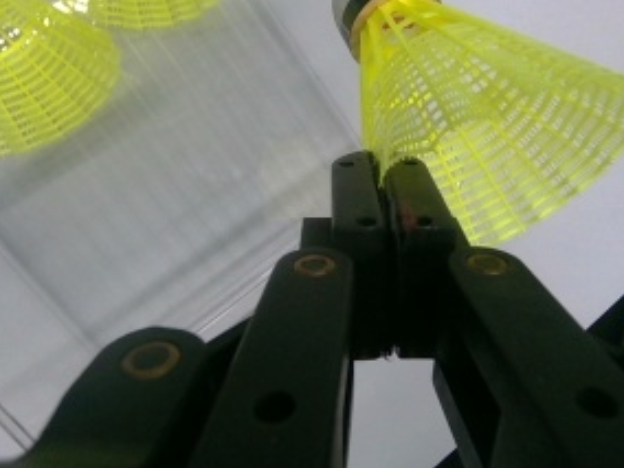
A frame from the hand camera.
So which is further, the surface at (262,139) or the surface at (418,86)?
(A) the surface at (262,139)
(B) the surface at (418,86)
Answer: (A)
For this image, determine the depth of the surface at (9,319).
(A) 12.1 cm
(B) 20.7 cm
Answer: (B)
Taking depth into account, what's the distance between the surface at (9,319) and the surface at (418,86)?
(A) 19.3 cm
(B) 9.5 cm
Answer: (A)
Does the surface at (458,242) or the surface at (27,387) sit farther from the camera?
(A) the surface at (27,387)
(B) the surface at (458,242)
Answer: (A)
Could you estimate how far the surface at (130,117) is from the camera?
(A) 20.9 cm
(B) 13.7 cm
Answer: (A)
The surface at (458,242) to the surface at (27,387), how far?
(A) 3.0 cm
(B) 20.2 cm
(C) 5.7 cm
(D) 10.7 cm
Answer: (B)
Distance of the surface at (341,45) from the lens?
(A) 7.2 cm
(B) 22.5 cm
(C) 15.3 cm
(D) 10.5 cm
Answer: (B)
